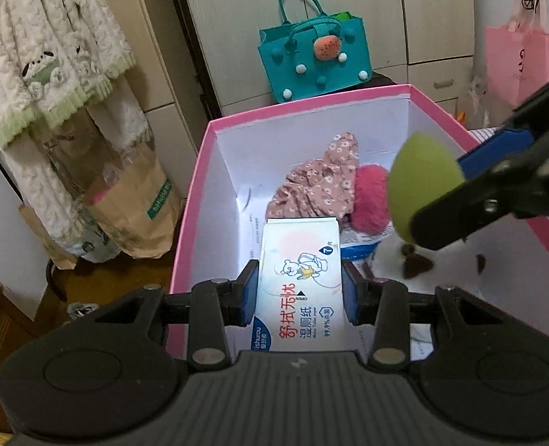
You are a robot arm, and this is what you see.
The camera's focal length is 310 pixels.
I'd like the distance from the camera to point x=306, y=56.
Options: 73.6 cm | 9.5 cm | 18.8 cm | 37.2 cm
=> 73.6 cm
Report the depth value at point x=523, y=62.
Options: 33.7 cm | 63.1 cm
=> 63.1 cm
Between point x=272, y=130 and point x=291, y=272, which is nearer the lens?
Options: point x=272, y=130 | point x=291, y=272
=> point x=291, y=272
